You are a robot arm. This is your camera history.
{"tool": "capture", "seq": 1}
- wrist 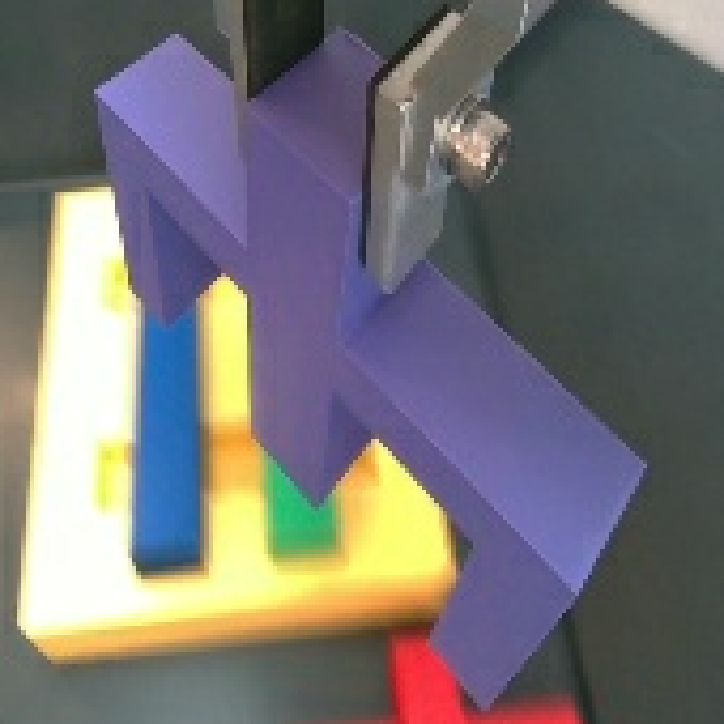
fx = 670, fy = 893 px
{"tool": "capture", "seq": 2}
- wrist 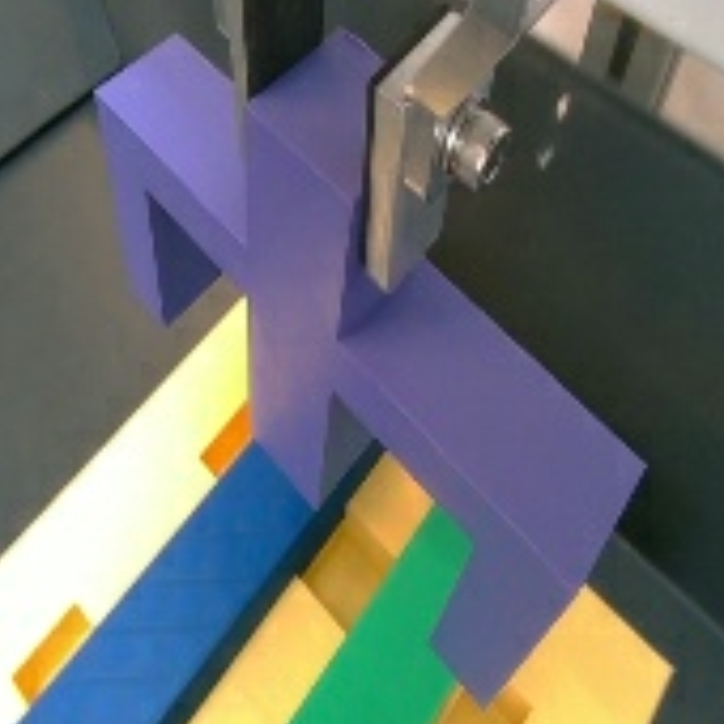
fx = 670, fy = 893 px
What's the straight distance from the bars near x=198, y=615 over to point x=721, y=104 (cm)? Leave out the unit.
30.5

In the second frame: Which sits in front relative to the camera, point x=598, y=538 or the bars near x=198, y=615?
point x=598, y=538

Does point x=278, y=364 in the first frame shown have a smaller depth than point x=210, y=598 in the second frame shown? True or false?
true

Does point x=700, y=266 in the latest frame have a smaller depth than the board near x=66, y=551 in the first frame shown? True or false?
true

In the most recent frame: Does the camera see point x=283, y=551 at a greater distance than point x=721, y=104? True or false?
false

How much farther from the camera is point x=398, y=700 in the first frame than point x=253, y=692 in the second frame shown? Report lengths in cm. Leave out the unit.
12.2

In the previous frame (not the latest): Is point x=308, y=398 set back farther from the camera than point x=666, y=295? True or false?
false

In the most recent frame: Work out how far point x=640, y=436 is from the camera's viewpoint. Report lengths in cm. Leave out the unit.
33.5

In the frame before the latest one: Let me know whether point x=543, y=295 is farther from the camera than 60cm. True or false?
false

